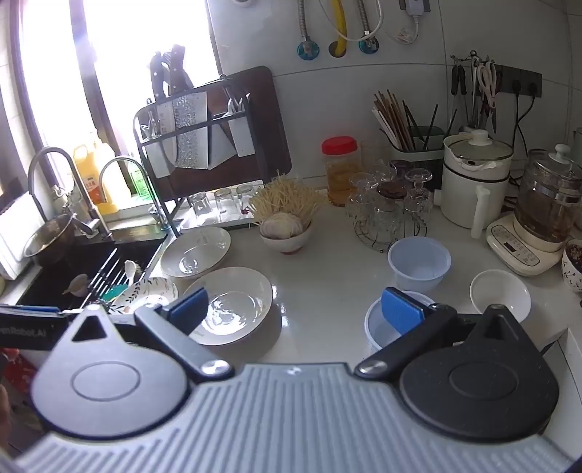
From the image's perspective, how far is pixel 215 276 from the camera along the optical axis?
52.1 cm

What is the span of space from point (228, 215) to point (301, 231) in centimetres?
29.9

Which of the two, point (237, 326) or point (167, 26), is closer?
point (237, 326)

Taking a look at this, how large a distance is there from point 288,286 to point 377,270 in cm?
17.7

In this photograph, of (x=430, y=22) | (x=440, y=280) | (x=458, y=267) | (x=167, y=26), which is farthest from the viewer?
(x=167, y=26)

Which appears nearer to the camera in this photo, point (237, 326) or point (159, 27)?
point (237, 326)

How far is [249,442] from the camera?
34 millimetres

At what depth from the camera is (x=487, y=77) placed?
0.465m

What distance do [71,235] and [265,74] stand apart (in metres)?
0.968

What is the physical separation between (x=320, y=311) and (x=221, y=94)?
1.693ft

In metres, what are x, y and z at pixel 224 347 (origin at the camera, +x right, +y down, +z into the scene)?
(-0.120, 0.210, 0.413)

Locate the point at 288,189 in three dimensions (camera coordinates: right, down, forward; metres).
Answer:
(-0.013, -0.075, 0.594)

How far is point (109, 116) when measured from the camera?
800mm

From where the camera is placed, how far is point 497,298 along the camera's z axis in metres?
0.373

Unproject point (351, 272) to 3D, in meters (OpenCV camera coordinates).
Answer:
(0.111, 0.096, 0.516)

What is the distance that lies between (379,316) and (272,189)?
0.354m

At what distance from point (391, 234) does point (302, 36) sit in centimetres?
53.0

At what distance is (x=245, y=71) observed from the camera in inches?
23.85

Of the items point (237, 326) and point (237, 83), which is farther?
point (237, 83)

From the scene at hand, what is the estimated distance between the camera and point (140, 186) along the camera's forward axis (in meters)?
0.870

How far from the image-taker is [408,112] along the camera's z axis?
2.043ft

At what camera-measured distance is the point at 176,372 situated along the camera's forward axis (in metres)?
0.051

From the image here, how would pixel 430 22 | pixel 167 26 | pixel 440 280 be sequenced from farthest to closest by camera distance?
1. pixel 167 26
2. pixel 430 22
3. pixel 440 280
